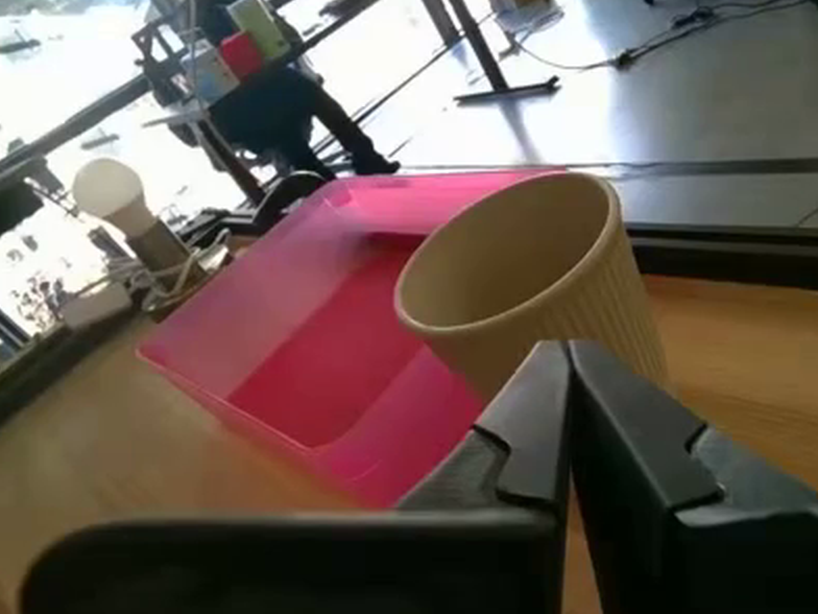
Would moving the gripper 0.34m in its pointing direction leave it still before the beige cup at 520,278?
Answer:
no
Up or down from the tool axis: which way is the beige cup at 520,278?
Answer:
down
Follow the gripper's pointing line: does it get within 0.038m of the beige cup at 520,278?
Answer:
no
